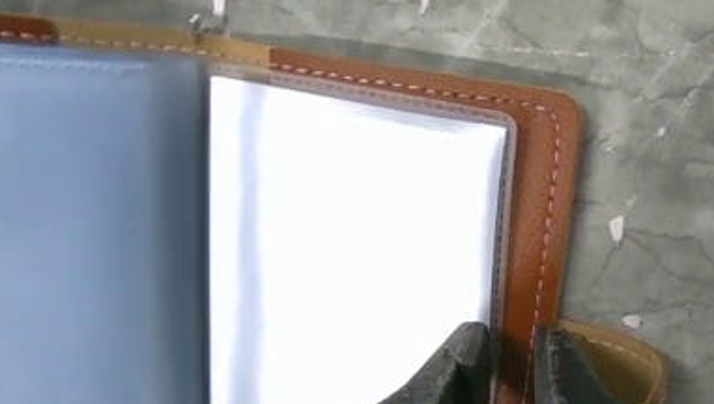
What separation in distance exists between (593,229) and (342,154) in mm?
49

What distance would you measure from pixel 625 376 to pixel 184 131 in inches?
3.74

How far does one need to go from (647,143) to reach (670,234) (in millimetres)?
17

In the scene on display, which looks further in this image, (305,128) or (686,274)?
(305,128)

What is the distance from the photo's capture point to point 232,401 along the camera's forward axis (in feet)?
0.58

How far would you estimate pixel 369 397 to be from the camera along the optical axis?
164 millimetres

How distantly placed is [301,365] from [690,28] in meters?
0.10

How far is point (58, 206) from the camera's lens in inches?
6.59

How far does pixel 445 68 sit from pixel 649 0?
38 millimetres

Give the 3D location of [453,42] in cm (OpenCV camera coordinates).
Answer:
(1.7, -2.9, 14.7)

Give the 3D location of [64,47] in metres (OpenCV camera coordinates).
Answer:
(-0.053, -0.028, 0.168)

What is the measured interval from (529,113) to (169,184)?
70mm

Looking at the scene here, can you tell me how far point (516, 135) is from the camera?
14.3 centimetres

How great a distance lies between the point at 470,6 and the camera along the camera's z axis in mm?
144

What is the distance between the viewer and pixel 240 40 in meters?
0.16

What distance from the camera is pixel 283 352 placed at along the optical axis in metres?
0.17

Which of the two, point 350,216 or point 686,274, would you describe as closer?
point 686,274

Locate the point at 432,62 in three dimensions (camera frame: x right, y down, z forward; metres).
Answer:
(0.014, -0.025, 0.149)

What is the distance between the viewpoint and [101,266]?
0.17 meters

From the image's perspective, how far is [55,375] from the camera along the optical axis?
6.85 inches
